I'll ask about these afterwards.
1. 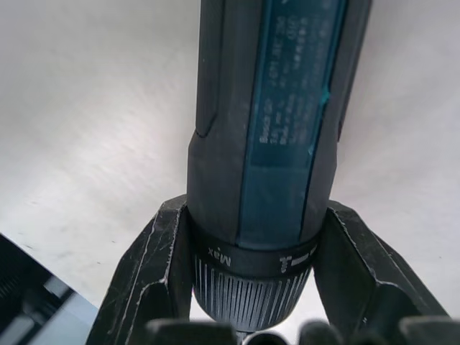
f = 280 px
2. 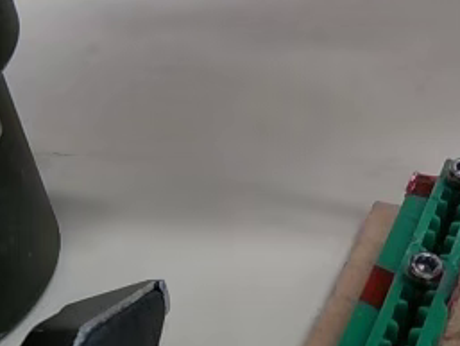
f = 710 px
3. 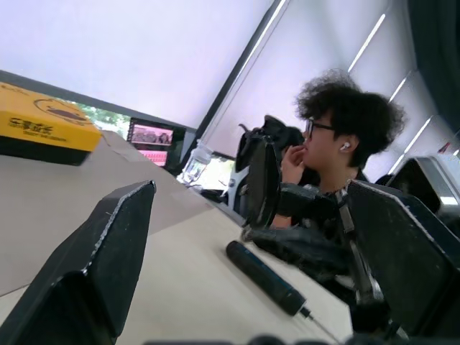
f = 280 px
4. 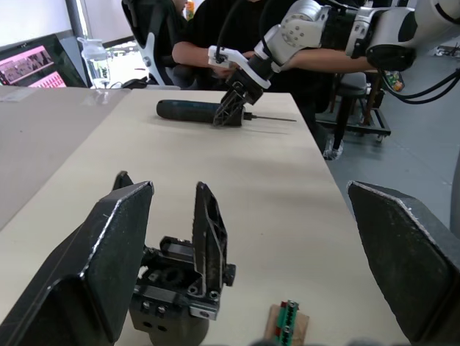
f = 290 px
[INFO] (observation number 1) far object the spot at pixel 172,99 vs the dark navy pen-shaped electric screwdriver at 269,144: spot at pixel 172,99
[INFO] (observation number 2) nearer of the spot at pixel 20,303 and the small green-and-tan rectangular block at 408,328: small green-and-tan rectangular block at 408,328
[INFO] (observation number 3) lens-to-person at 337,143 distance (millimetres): 795
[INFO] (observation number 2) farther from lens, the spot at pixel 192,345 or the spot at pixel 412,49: spot at pixel 412,49
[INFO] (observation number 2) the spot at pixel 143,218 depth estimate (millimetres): 123
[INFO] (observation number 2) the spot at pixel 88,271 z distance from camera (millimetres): 117
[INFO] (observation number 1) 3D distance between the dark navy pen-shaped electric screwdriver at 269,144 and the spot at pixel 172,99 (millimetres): 46
